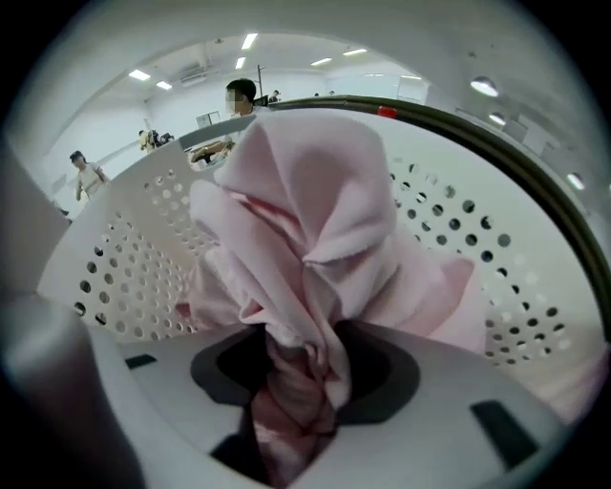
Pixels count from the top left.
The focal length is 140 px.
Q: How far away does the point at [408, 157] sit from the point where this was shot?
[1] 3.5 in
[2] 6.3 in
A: [1]
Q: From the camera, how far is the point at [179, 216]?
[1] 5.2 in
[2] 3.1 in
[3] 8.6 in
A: [1]
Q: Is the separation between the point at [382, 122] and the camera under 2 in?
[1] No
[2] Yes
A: [1]
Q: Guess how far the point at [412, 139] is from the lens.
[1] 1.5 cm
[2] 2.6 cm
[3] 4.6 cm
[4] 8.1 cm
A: [4]
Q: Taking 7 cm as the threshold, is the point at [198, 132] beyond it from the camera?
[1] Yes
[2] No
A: [1]
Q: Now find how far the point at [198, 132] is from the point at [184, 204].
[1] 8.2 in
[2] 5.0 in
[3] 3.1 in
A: [3]
